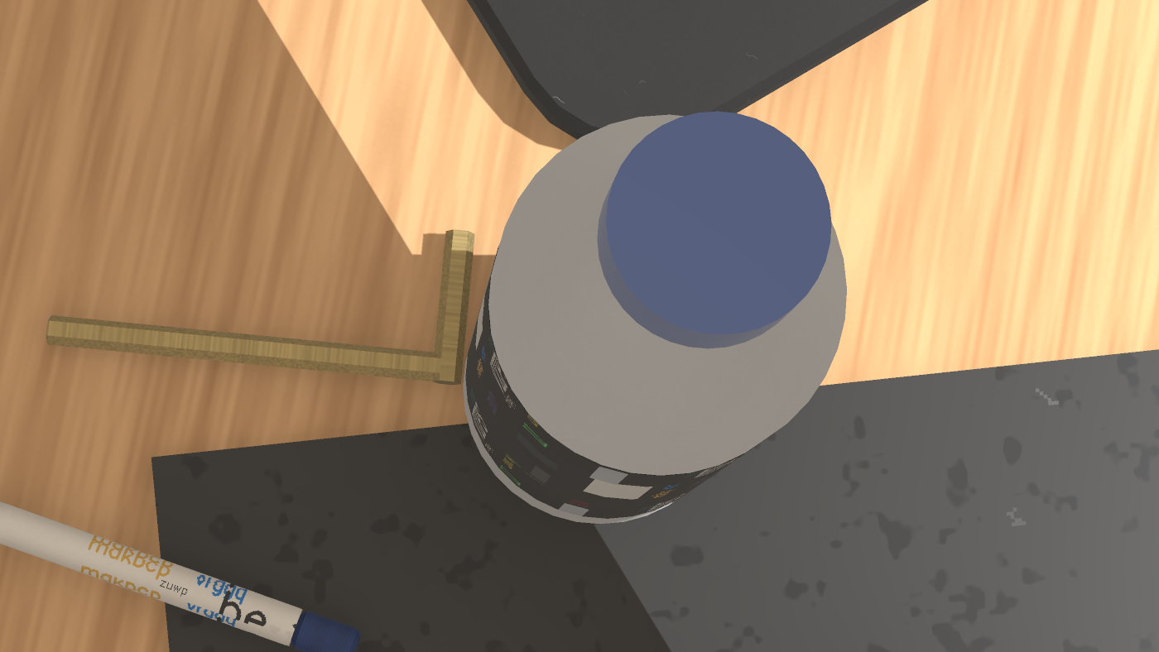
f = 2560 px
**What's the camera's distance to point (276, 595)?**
~19.6 inches.

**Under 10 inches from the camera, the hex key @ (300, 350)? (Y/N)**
N.

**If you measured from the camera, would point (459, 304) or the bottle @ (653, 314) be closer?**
The bottle @ (653, 314).

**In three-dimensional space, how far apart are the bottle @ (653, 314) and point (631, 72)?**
~7.1 inches.

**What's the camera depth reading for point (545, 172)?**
~15.3 inches.

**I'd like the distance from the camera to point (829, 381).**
~20.3 inches.

